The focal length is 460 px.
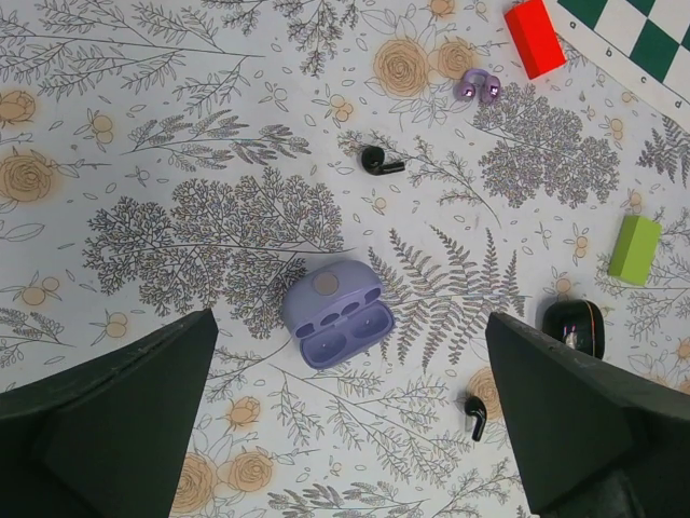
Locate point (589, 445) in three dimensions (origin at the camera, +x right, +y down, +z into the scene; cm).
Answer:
(4.5, 3.4, 8.3)

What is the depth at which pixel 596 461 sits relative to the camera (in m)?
0.08

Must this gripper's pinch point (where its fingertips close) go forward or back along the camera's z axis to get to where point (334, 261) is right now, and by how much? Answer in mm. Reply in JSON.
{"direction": "forward", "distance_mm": 156}

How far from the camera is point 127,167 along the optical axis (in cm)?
27.6

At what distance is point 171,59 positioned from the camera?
0.28 meters

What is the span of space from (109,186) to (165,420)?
20.5 cm

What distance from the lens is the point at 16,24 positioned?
0.26 meters

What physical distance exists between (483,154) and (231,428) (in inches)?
9.89

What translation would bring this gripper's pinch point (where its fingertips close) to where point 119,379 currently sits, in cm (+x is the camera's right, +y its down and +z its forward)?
(-4.5, 0.3, -5.9)

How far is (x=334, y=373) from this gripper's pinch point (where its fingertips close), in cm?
16.7

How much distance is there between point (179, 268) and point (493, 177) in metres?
0.22

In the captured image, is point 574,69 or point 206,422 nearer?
point 206,422

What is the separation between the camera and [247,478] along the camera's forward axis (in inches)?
11.62

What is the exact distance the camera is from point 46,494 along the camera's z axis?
70 mm

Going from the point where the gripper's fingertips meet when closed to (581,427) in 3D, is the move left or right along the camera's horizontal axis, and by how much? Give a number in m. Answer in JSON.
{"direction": "right", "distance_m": 0.044}

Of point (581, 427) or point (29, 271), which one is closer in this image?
point (581, 427)

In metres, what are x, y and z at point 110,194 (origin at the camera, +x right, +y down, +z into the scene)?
(-0.138, -0.038, 0.274)

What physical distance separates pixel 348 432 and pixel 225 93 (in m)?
0.23

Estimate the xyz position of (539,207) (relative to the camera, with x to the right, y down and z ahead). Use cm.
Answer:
(14.4, -3.8, 33.9)

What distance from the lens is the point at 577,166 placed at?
345 mm

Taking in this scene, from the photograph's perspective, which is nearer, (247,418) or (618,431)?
(618,431)

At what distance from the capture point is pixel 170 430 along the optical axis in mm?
115

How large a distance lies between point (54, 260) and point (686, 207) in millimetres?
460

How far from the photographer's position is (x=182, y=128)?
28.3 cm

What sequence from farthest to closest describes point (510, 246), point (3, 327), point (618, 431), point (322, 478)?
point (510, 246) → point (322, 478) → point (3, 327) → point (618, 431)

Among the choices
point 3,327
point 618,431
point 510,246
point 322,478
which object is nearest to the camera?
point 618,431

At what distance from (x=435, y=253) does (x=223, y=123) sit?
0.531 feet
